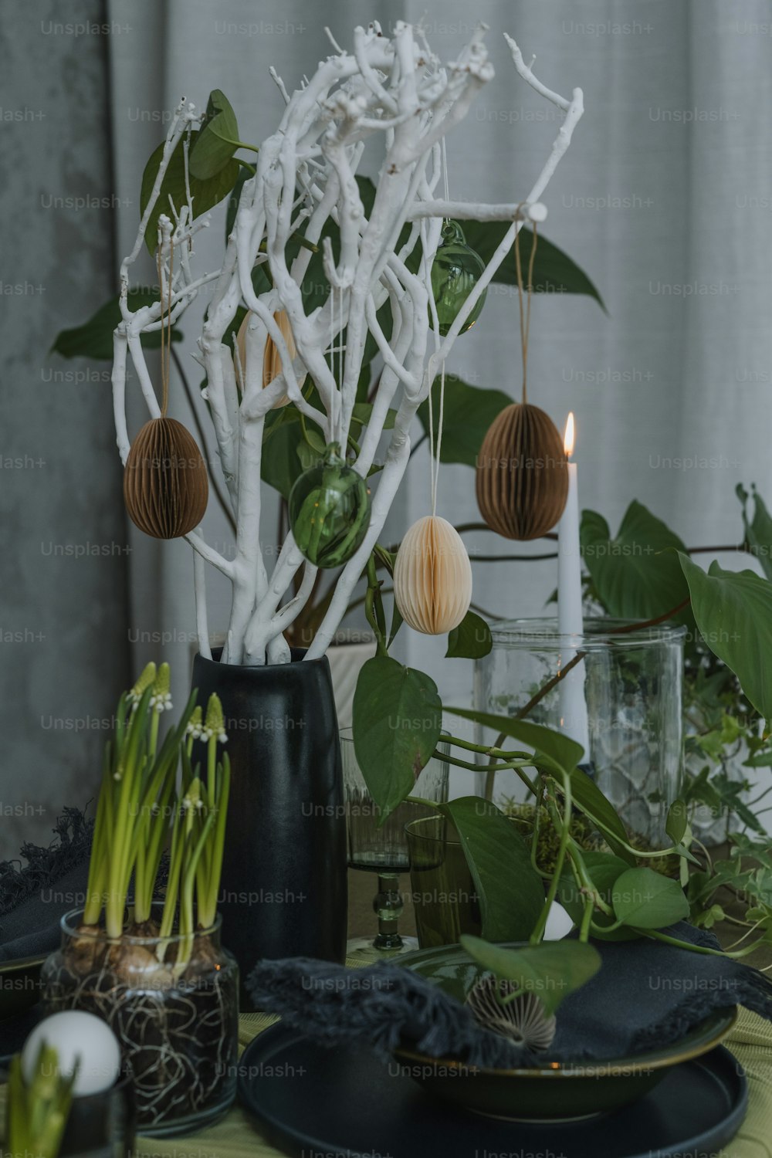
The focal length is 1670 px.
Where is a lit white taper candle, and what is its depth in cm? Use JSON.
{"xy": [572, 607], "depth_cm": 109.4}
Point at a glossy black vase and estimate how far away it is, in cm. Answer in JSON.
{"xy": [280, 812], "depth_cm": 94.7}
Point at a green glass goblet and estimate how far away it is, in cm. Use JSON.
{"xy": [384, 847], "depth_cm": 107.6}
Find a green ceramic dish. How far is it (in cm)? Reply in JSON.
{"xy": [551, 1077], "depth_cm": 78.5}
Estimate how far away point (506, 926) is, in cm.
92.7
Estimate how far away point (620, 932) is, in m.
0.920
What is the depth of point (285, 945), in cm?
94.5
